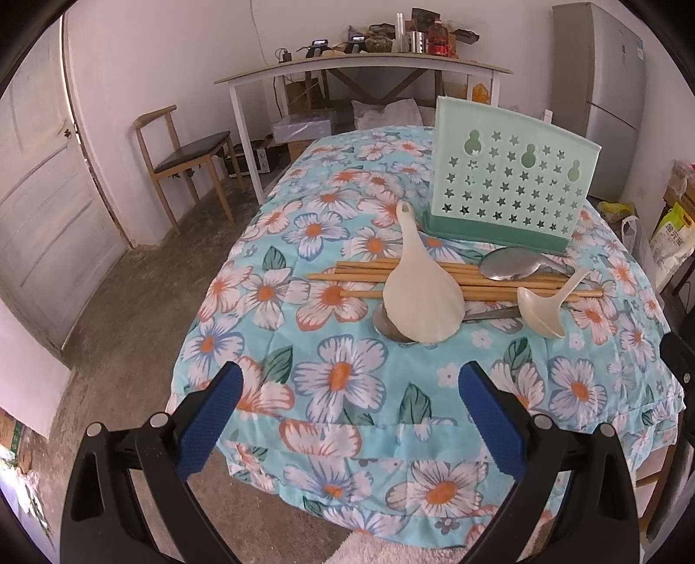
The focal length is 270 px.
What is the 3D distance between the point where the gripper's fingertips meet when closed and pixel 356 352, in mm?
53

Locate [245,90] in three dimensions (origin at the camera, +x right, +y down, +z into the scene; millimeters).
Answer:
(-823, -1628, 1579)

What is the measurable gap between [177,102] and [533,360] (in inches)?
73.63

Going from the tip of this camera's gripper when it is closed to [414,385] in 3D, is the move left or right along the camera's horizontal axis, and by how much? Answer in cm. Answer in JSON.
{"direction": "right", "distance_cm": 4.3}

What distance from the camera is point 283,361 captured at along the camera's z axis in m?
0.18

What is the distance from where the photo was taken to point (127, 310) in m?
0.92

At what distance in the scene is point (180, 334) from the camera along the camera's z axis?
0.82 m

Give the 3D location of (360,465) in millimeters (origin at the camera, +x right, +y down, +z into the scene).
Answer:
(8, 112, 147)

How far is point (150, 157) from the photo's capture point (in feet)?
3.29

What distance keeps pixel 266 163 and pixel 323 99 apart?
720mm

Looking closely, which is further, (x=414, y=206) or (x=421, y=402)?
(x=414, y=206)

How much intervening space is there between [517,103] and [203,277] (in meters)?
2.47

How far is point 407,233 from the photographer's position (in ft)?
0.85

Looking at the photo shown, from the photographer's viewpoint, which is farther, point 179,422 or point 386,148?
point 386,148

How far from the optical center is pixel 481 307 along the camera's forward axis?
0.656 feet

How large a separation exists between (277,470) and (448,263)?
22.3 centimetres

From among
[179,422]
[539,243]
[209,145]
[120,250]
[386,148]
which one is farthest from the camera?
[120,250]

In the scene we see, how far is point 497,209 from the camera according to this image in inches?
9.07

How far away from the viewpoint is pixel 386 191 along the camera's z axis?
11.99 inches

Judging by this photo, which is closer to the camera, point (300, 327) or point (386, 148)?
point (300, 327)

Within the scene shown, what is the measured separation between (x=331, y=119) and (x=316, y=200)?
1.10 metres

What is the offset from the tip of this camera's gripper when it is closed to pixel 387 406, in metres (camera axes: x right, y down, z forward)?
(0.026, 0.038, 0.026)

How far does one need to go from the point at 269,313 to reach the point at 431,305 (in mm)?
128

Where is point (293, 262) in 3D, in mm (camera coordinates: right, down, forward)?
(-50, -27, 246)

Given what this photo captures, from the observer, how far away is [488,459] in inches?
5.12

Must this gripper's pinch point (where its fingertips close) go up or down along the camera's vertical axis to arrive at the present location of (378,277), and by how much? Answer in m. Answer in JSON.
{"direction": "up", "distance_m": 0.047}

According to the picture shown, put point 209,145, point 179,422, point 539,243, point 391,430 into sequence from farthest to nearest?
point 209,145 > point 539,243 > point 391,430 > point 179,422
